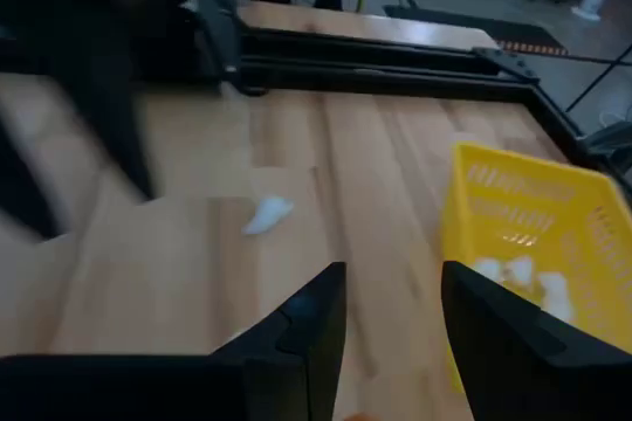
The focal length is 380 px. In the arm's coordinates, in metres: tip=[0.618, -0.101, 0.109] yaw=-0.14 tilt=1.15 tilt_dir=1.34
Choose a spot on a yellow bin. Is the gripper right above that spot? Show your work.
Yellow bin: at (542, 209)
Going straight down, the gripper lands at: (333, 400)
Gap right in the picture: about 0.139 m
Gap up in the picture: about 0.127 m
Picture right, in the arm's axes = (cos(yaw), sin(yaw)) = (cos(-0.14), sin(-0.14)) = (0.990, -0.140)
Picture up, in the arm's axes = (-sin(yaw), cos(yaw)) = (0.140, 0.990)
Move = gap right * picture right + gap up * picture up = 0.139 * (0.990, -0.140) + 0.127 * (0.140, 0.990) = (0.155, 0.106) m
Target = tip + move = (0.618, -0.101) + (0.155, 0.106) = (0.773, 0.005) m
Length of the move = sqrt(0.155^2 + 0.106^2) = 0.188 m
Lined up (within 0.02 m)? 0.188 >= 0.02, so no
